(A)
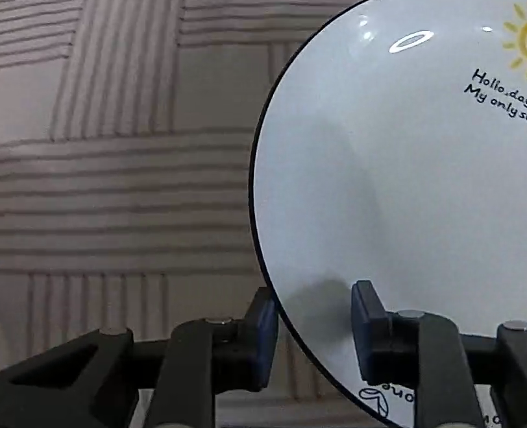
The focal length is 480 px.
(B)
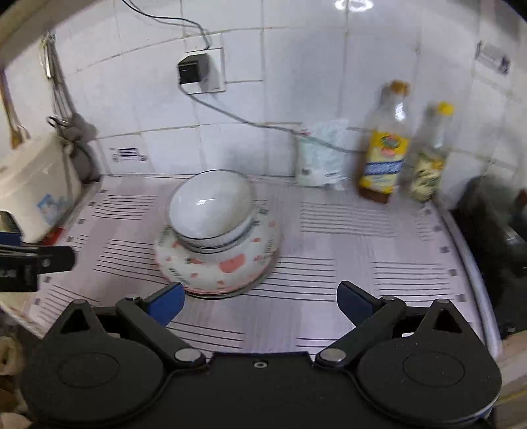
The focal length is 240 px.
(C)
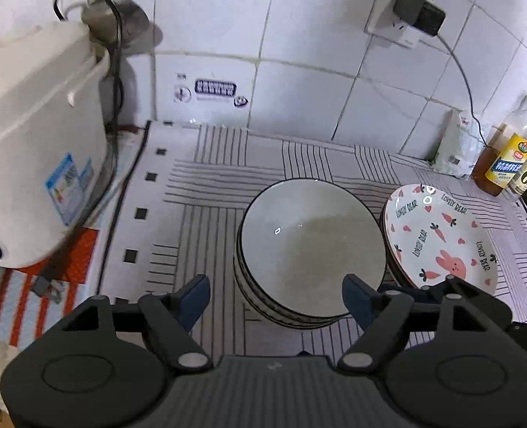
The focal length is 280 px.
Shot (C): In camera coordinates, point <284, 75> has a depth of 14.8 inches.
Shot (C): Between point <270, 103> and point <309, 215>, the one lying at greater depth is point <270, 103>.
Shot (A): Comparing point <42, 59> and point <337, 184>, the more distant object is point <42, 59>.
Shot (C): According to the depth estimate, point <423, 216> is 13.9 inches from the camera.
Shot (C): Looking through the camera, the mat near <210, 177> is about 14.3 inches away.
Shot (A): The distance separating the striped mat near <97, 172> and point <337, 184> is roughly 5.3 inches.
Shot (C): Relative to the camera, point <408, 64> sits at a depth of 13.9 inches.
